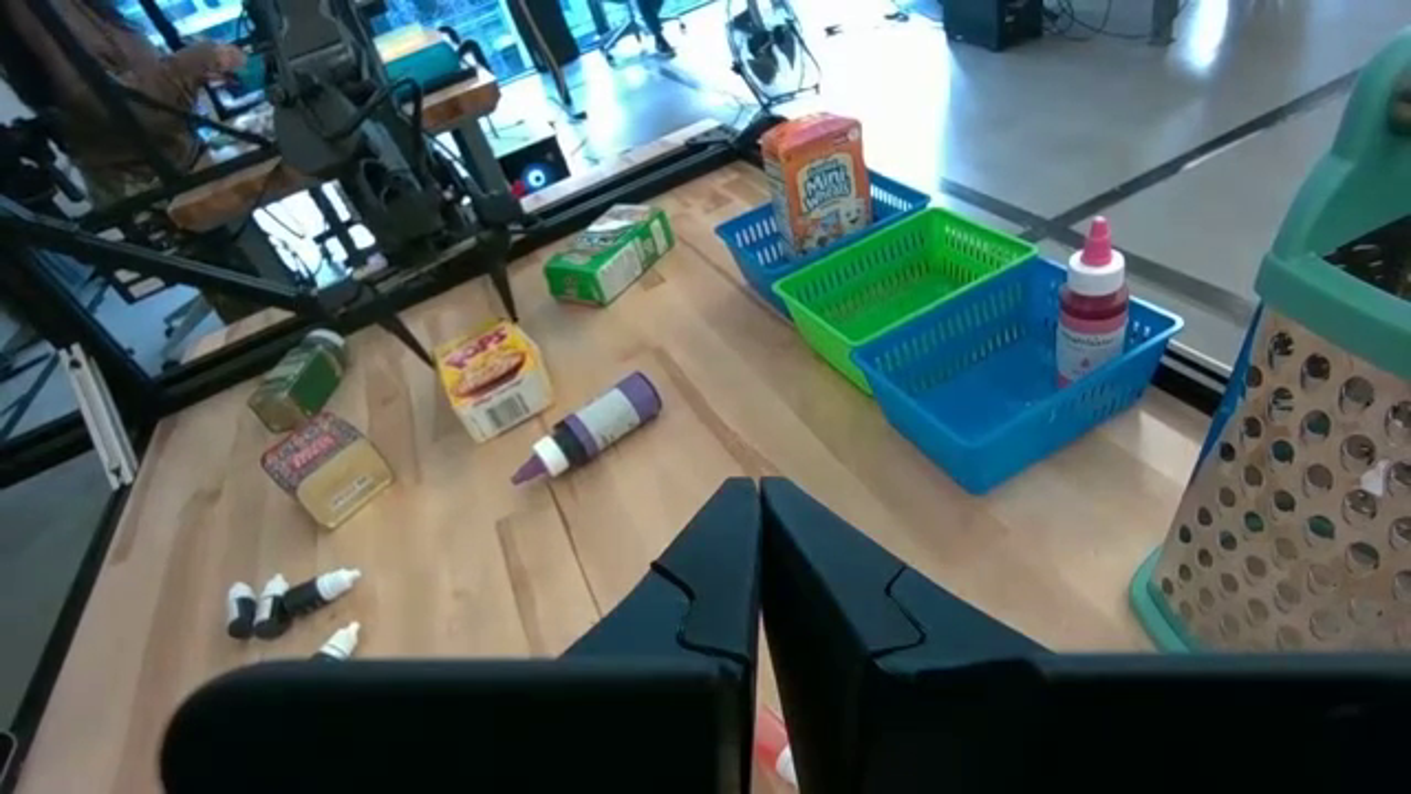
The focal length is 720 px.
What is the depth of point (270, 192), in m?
1.55
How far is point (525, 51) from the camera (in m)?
4.11
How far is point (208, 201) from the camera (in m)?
1.51
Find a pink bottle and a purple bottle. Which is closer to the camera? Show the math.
Pink bottle: pixel (1094, 296), depth: about 38.3 cm
Purple bottle: pixel (625, 406), depth: about 51.6 cm
Compare the depths: 38.3 < 51.6
Closer: pink bottle
